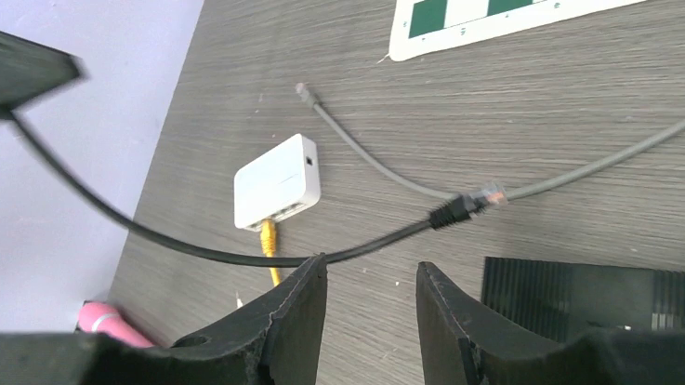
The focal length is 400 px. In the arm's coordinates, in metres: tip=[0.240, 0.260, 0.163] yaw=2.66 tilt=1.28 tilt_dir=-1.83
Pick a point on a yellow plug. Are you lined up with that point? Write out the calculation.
Yellow plug: pixel (267, 227)
Where the gripper would land, going straight down: (507, 309)
Offset right in the picture ≈ -0.225 m
Offset up in the picture ≈ 0.094 m
Picture right, in the arm's axes = (cos(yaw), sin(yaw)) = (cos(2.66), sin(2.66)) = (-0.886, 0.463)
Picture up, in the arm's axes = (-sin(yaw), cos(yaw)) = (-0.463, -0.886)
Move = offset right × picture right + offset up × picture up = -0.225 × (-0.886, 0.463) + 0.094 × (-0.463, -0.886) = (0.156, -0.187) m
Goal = tip + move = (0.240, 0.260) + (0.156, -0.187) = (0.396, 0.073) m
Distance to move = √(0.156² + (-0.187)²) = 0.244 m
Lined up (within 0.02 m)? 0.244 ≥ 0.02, so no
